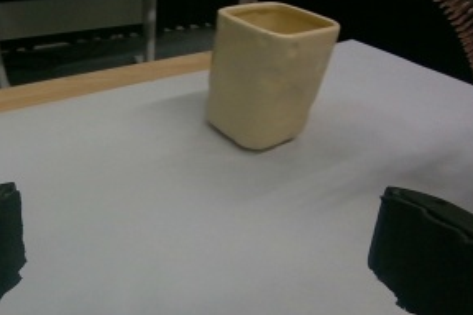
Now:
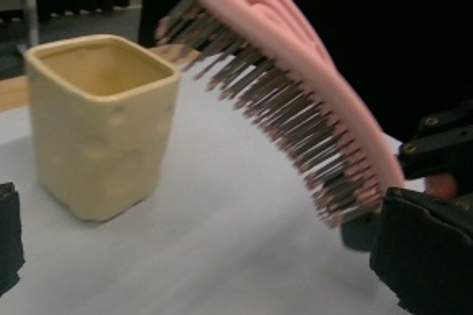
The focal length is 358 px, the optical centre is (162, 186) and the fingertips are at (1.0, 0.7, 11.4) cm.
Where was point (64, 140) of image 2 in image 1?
[244, 74]
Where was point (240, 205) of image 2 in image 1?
[388, 141]
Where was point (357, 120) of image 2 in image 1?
out of view
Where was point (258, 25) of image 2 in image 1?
out of view
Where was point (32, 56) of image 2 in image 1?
[225, 13]
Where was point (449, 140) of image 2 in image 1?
out of view
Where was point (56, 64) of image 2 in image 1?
[244, 18]
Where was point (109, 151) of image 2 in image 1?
[281, 82]
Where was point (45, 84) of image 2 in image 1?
[233, 32]
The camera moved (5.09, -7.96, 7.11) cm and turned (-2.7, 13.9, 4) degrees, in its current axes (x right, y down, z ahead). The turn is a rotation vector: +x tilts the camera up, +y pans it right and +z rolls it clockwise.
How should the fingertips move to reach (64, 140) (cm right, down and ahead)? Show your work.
In image 1: (244, 74)
Lens distortion: small
Without the rotation = (244, 74) rotated by (2.7, -13.9, -4) degrees = (148, 56)
Disparity in x = 148 - 64 = 84 px
Pixels from centre = 148 - 162 = -14 px
Depth = (focal length × move right - pixels from centre × move ahead) / disparity = (358 × 5.09 - (-14) × 7.11) / 84 = (1822.22 - (-99.54)) / 84 = 1921.76 / 84 = 22.9 cm
Right of the camera = (x - centre x) × depth / focal length = (64 - 162) × 22.9 / 358 = -6.3 cm
Down from the camera = (y - centre y) × depth / focal length = (140 - 186) × 22.9 / 358 = -2.9 cm
From the fingertips = (right, down, depth) - fingertips = (-6.3, -2.9, 22.9) - (1.0, 0.7, 11.4) = (-7.3, -3.6, 11.5) cm
If I closed now, would that point be between the fingertips? no
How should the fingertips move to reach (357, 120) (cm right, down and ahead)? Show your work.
In image 1: out of view, so can't triangulate
Depth by eye ≈ 11.5 cm
Right of the camera = (x - centre x) × depth / focal length = (357 - 162) × 11.5 / 358 = 6.3 cm
Down from the camera = (y - centre y) × depth / focal length = (120 - 186) × 11.5 / 358 = -2.1 cm
From the fingertips = (right, down, depth) - fingertips = (6.3, -2.1, 11.5) - (1.0, 0.7, 11.4) = (5.3, -2.8, 0.1) cm
If I closed now, would that point be between the fingertips? no
